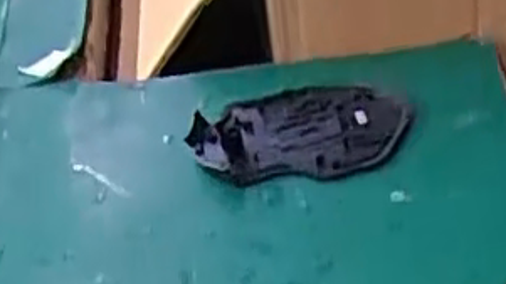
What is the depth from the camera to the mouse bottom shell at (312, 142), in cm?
55.0
